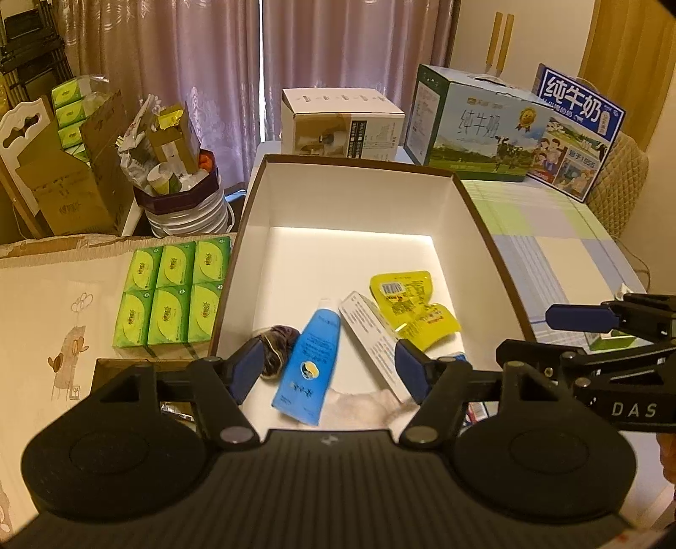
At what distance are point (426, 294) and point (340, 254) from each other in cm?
11.9

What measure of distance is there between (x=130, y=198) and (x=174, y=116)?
33.7 centimetres

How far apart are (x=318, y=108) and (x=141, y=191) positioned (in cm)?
66.8

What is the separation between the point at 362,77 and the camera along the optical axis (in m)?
1.209

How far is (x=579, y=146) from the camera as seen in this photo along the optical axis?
493mm

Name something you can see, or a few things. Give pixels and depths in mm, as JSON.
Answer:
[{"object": "white box", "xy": [358, 198], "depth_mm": 388}, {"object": "yellow pouch", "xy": [407, 306], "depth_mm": 334}, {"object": "blue tube", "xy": [310, 363], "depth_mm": 272}]

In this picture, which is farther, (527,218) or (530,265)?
(527,218)

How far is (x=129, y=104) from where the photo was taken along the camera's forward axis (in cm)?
110.0

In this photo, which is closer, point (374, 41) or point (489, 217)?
point (489, 217)

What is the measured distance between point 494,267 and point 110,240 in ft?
3.005

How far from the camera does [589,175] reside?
20.36 inches

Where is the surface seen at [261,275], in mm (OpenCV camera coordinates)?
(-80, 8, 365)

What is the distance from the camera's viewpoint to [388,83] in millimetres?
1209

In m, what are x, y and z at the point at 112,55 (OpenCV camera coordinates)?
(-0.973, -0.952, 0.903)

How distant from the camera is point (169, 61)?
1.013m

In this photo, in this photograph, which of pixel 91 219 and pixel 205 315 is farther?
pixel 91 219

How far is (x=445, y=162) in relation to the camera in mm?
520

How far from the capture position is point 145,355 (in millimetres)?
477
